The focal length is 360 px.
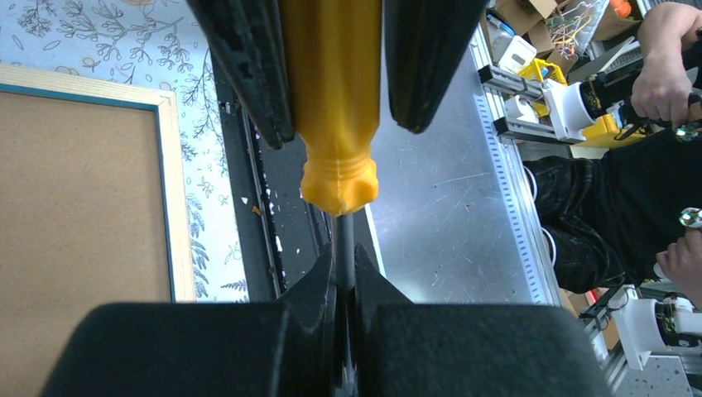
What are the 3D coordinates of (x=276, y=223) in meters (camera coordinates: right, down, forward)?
(-0.073, 0.021, 0.342)

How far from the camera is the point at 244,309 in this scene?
3.4cm

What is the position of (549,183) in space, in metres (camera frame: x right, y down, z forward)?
(0.473, -0.046, 0.851)

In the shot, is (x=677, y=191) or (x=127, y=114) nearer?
(x=127, y=114)

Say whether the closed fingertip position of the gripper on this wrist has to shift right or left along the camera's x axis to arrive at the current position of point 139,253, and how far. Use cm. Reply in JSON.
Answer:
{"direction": "left", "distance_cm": 15.2}

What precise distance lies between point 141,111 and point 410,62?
293 millimetres

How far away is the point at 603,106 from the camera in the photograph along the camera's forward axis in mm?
817

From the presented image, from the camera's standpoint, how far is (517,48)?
224.3 centimetres

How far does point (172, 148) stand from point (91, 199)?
0.067 metres

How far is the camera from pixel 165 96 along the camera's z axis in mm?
287

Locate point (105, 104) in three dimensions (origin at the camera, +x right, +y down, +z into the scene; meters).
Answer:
(-0.187, -0.074, 0.267)

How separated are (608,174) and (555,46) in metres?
2.120

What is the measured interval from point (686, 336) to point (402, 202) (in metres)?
0.731

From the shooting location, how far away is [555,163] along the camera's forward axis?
0.895m

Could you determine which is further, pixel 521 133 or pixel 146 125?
pixel 521 133

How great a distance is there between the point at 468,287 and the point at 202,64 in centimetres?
43.3

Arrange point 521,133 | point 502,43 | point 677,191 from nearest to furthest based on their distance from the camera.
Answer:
point 521,133 → point 677,191 → point 502,43

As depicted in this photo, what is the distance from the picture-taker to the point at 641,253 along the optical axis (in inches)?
33.44

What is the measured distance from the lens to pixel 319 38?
57 millimetres

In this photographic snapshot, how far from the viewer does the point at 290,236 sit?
0.348m

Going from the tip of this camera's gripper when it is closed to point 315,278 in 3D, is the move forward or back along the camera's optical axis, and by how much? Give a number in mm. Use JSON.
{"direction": "back", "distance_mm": 47}

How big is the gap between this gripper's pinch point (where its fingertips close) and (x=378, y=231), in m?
0.276

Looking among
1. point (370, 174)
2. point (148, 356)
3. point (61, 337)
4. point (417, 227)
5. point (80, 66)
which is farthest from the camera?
point (417, 227)

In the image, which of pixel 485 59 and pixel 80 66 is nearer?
pixel 80 66

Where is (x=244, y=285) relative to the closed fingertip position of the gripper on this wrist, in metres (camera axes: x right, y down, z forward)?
(-0.092, 0.054, 0.159)

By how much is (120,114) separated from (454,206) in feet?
1.404

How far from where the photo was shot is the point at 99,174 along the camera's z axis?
0.253 m
